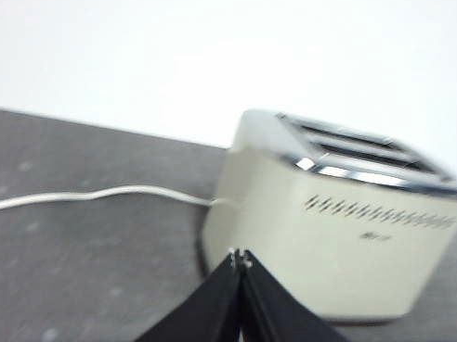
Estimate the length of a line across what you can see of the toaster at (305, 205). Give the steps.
Real size ≈ 24.4 cm
Edge pixels: (222, 171), (438, 261)
Apparent size = √((438 − 222)² + (261 − 171)²) = 234 px
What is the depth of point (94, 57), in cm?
72.0
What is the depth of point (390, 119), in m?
0.928
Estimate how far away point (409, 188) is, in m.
0.381
